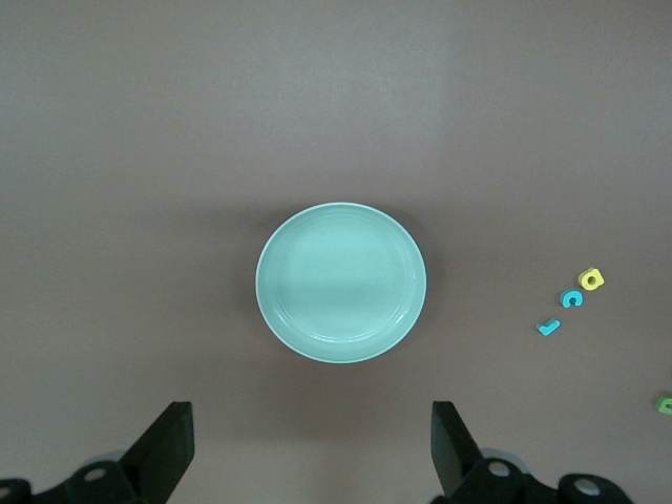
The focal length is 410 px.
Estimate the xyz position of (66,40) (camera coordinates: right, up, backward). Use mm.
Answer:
(-285, 226, -422)

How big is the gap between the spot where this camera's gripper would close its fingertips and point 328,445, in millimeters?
446

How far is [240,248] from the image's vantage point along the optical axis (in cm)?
48.5

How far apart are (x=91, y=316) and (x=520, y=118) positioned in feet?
1.846

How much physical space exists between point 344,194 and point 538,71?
0.811ft

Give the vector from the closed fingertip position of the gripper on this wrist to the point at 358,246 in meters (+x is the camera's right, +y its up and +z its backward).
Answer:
(0.033, 0.075, -0.320)

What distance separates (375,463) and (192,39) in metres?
0.579

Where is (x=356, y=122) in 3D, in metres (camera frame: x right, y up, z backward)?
(0.019, 0.148, -0.448)

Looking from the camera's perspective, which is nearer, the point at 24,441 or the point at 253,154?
the point at 253,154

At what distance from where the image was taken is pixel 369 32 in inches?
16.69

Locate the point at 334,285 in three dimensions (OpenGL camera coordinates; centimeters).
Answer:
(-0.6, -3.5, -49.7)

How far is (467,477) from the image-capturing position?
4.15 inches

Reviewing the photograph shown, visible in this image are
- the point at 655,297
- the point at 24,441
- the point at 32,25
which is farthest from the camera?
the point at 24,441

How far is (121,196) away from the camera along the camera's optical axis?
46.6 centimetres

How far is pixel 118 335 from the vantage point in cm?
51.4

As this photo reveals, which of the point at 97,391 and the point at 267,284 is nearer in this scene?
the point at 267,284

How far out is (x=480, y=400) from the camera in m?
0.546

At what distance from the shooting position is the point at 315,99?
1.447 ft

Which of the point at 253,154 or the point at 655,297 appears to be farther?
the point at 655,297

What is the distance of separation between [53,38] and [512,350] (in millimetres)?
639

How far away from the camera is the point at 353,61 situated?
1.416 feet

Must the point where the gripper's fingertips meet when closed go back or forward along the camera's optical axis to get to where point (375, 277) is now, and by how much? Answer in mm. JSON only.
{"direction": "forward", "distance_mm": 330}

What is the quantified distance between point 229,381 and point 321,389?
4.79 inches

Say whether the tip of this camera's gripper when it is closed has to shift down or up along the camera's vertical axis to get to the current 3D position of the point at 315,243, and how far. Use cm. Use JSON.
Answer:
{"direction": "up", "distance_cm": 7.8}

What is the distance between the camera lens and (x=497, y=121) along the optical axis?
0.450 m

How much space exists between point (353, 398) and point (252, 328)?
0.165 m

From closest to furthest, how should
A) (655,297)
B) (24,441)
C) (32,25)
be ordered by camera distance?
1. (32,25)
2. (655,297)
3. (24,441)
